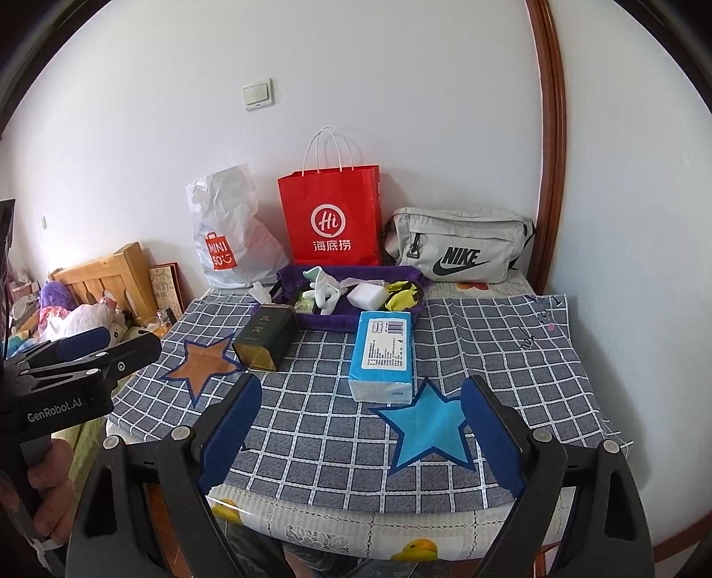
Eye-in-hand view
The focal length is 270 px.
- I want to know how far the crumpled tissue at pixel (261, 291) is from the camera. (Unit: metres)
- 0.575 metres
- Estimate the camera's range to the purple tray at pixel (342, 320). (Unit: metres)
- 0.526 metres
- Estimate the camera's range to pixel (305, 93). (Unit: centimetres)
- 56.6 centimetres
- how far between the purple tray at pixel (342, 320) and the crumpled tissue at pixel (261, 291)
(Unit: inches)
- 7.8 inches
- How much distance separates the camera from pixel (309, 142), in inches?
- 25.4 inches
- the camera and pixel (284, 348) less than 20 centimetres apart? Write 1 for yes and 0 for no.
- 0
